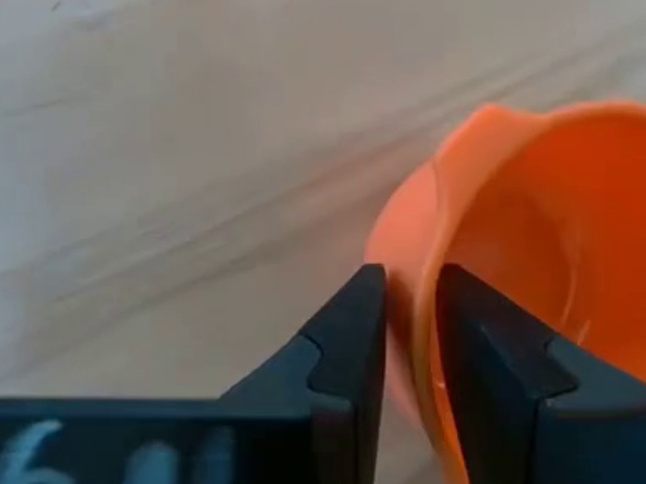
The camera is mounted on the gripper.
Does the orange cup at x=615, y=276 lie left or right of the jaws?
Right
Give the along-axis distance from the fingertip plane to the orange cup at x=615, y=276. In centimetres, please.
3.1 centimetres
